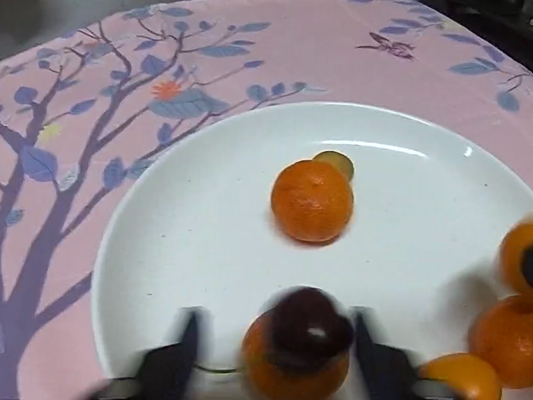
1. After the wrist spins the camera half a turn around its viewing axis, where would the tangerine at pixel [521, 334] be relative to the dark cherry at pixel [309, 331]: left or right?
Left.
2. Laying a cloth over one half of the frame, left or right, which half leaves the tangerine at pixel [521, 334] uncovered?
Left.
